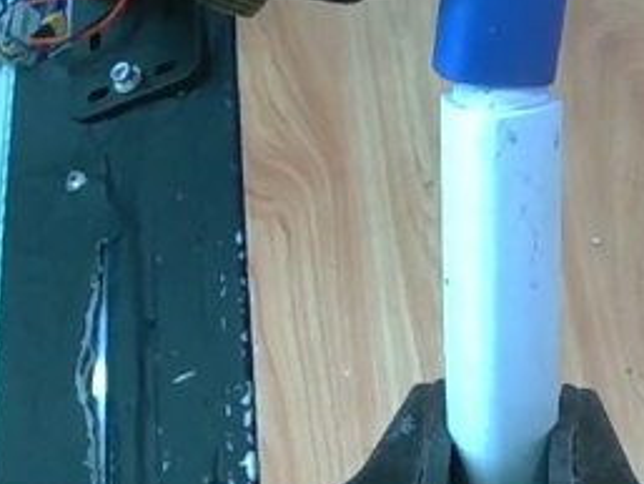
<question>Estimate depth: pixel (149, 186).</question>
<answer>49 centimeters</answer>
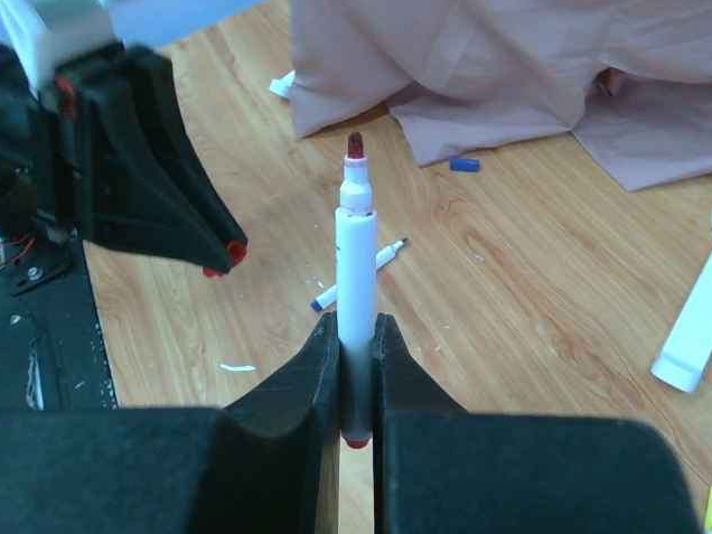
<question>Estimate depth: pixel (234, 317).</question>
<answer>47 centimeters</answer>
